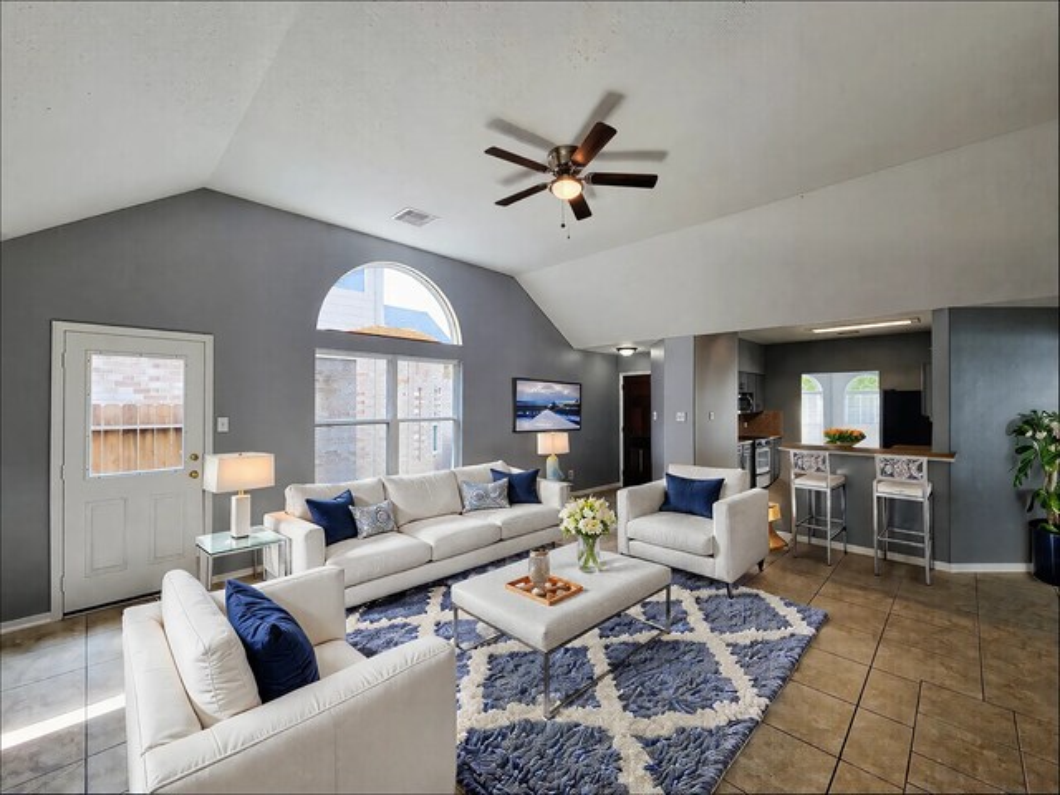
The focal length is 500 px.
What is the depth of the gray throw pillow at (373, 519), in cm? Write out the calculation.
Opposite edges: (355, 523), (395, 515)
Physical size ≈ 29.2 cm
Apparent size = sqrt((395 - 355)^2 + (523 - 515)^2) = 41 px
Depth = focal length * physical size / apparent size = 500 * 29.2 / 41 = 356.1 cm
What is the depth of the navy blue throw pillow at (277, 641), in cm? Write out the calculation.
Opposite edges: (230, 579), (279, 698)
Physical size ≈ 38.1 cm
Apparent size = sqrt((279 - 230)^2 + (698 - 579)^2) = 129 px
Depth = focal length * physical size / apparent size = 500 * 38.1 / 129 = 147.7 cm
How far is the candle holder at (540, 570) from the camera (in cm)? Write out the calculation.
Opposite edges: (540, 547), (540, 592)
Physical size ≈ 23.0 cm
Apparent size = 592 - 547 = 45 px
Depth = focal length * physical size / apparent size = 500 * 23.0 / 45 = 255.6 cm
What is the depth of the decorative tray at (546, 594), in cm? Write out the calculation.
Opposite edges: (505, 585), (583, 588)
Physical size ≈ 40.1 cm
Apparent size = sqrt((583 - 505)^2 + (588 - 585)^2) = 78 px
Depth = focal length * physical size / apparent size = 500 * 40.1 / 78 = 257.1 cm
